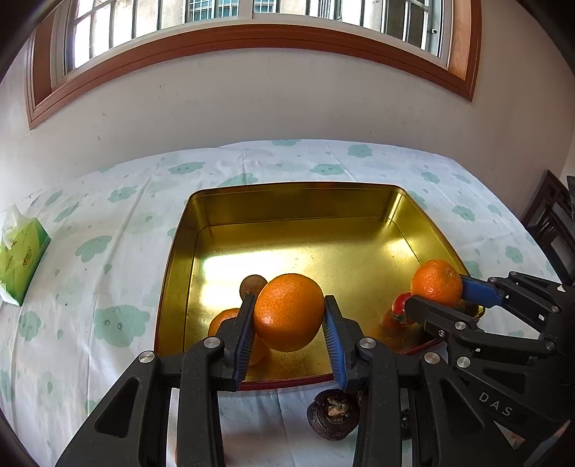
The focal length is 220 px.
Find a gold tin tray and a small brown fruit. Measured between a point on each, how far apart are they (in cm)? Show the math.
Gold tin tray: at (302, 201), depth ~ 23.5 cm
Small brown fruit: at (252, 283), depth ~ 16.3 cm
Gap across the image ~ 8.5 cm
Depth gap = 23.5 - 16.3 = 7.2 cm
Straight-line distance = sqrt(gap across the image**2 + depth gap**2) = sqrt(8.5**2 + 7.2**2) = 11.1 cm
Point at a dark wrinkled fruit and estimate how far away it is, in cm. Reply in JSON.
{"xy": [333, 417], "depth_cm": 10.0}
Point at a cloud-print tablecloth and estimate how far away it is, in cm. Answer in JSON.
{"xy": [108, 252], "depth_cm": 20.1}
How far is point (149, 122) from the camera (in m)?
0.42
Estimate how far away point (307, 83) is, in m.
0.44
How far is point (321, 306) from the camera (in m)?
0.10
